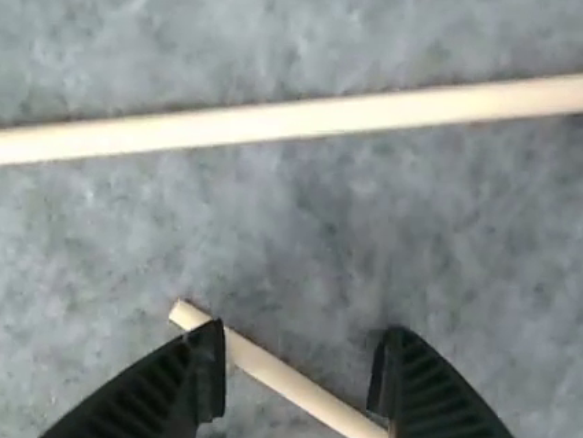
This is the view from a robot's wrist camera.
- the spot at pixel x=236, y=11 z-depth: 10.1 centimeters
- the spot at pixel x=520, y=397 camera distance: 13.0 centimeters
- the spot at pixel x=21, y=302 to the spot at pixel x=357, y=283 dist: 6.5 centimeters
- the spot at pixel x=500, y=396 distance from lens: 13.0 centimeters
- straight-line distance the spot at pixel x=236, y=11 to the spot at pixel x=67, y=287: 6.0 centimeters
